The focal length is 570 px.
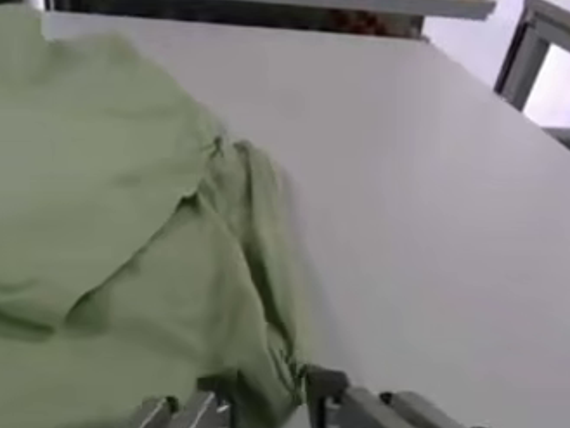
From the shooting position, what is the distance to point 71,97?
0.42 meters

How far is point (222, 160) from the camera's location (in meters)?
0.37

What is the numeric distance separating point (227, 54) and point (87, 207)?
312 mm

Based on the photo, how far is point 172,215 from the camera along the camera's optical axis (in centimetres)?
32.1

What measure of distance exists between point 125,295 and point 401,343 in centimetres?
13.7

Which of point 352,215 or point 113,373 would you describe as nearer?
point 113,373

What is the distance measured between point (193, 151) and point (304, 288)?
0.13m

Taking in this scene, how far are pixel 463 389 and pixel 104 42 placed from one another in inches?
15.24

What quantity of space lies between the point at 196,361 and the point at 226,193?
127 mm

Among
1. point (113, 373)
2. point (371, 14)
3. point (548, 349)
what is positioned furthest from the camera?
point (371, 14)

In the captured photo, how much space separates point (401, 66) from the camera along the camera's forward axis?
637 mm

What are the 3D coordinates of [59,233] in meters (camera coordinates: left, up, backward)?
(0.119, -0.010, -0.294)

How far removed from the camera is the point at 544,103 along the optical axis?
7.808 feet

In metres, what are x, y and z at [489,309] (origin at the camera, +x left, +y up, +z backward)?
(-0.113, -0.053, -0.316)

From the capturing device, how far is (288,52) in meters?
0.62

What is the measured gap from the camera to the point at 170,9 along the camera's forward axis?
4.367ft

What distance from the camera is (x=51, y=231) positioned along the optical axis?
0.29m

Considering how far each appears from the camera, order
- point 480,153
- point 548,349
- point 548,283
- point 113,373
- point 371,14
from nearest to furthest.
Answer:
point 113,373 < point 548,349 < point 548,283 < point 480,153 < point 371,14

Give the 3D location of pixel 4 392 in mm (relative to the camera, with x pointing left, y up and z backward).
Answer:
(113, -71, -217)

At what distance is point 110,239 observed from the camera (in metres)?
0.30

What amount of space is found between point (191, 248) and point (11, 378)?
0.367ft

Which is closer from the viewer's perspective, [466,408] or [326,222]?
[466,408]

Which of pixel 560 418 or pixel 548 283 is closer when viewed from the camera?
pixel 560 418
